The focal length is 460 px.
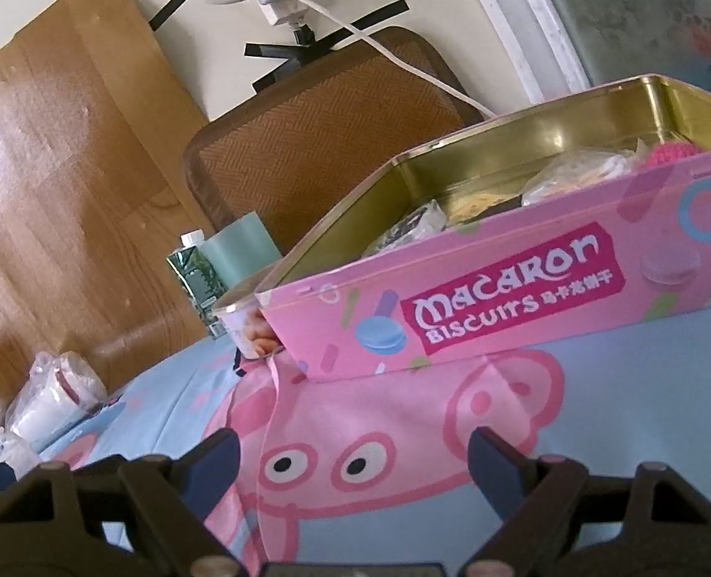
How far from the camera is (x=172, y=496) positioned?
0.07m

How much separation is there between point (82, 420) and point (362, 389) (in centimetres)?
47.8

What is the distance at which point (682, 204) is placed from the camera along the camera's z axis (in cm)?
15.2

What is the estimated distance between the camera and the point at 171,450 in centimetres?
30.8

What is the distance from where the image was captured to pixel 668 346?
0.17m

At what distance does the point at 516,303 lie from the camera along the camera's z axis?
0.21m

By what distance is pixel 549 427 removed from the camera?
0.543ft

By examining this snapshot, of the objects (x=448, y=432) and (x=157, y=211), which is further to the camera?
(x=157, y=211)

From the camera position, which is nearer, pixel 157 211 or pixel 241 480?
pixel 241 480

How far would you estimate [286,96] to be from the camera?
548 millimetres

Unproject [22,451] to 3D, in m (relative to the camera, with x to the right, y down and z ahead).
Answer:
(-0.347, 0.162, 0.368)

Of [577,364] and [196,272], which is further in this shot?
[196,272]

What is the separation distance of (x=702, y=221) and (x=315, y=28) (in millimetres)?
543

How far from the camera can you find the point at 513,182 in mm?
458

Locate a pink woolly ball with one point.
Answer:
(672, 152)

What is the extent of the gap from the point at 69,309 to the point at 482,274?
633mm

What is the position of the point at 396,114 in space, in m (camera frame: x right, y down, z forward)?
(0.052, -0.223, 0.561)

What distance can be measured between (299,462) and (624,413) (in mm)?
157
